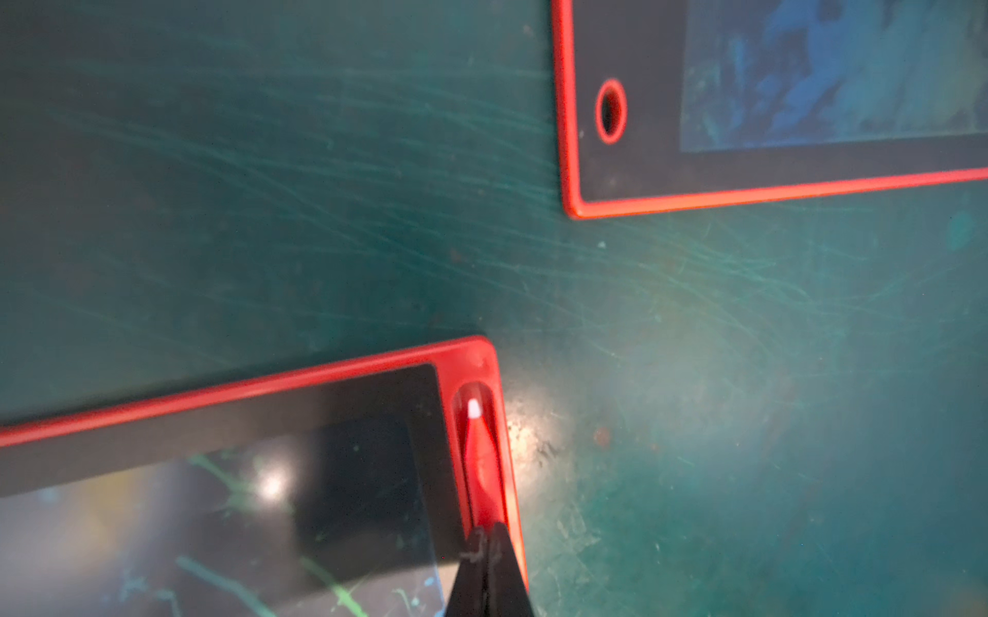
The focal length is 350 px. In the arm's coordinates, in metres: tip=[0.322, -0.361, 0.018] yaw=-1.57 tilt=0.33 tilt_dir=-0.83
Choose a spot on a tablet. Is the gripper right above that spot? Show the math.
Tablet: at (718, 104)
Going straight down, the gripper lands at: (488, 525)
Error right in the picture: about 0.058 m
Error up in the picture: about 0.101 m
Picture right, in the arm's axes = (cos(yaw), sin(yaw)) = (cos(-1.57), sin(-1.57)) = (0.001, -1.000)
Picture up, in the arm's axes = (-sin(yaw), cos(yaw)) = (1.000, 0.001)
Move = error right * picture right + error up * picture up = 0.058 * (0.001, -1.000) + 0.101 * (1.000, 0.001) = (0.101, -0.058) m
Goal = tip + move = (0.322, -0.361) + (0.101, -0.058) = (0.423, -0.419) m
Distance to move = sqrt(0.101^2 + (-0.058)^2) = 0.116 m
Lined up (within 0.02 m)? 0.116 >= 0.02, so no
